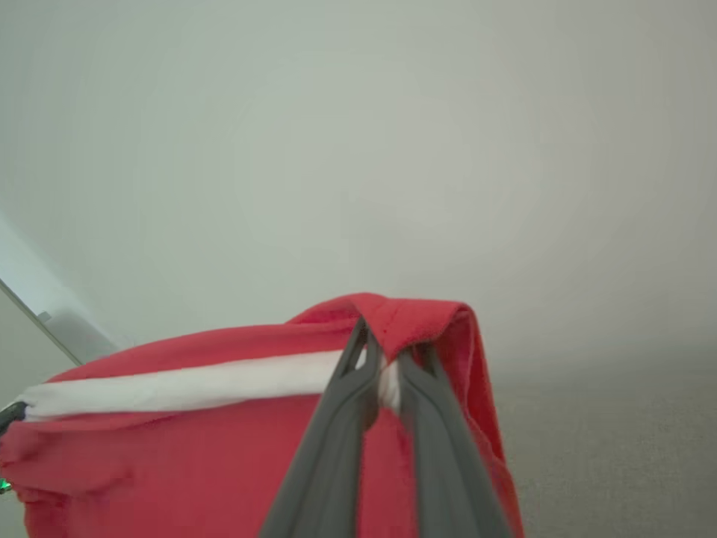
**Question:** Depth-wise, how much farther is pixel column 531, row 180 than pixel column 691, row 54? Don't use digits.
**Answer:** eleven centimetres

**Question:** How far into the scene is pixel column 705, row 81, counting from the camera? Don't use digits.
**Answer:** thirty-one centimetres

**Question:** I'm wondering how far pixel column 706, row 38 is from pixel column 603, row 54. Don't use digits.
**Answer:** eight centimetres

**Question:** which of pixel column 603, row 54 and pixel column 652, row 449 does the camera see from farther away
**Answer:** pixel column 603, row 54

**Question:** How far is pixel column 706, row 38 from me, looking through this camera? Don't use digits.
**Answer:** thirty centimetres

**Question:** In this picture, how far from the camera is pixel column 390, row 71? Don't use digits.
**Answer:** forty-one centimetres

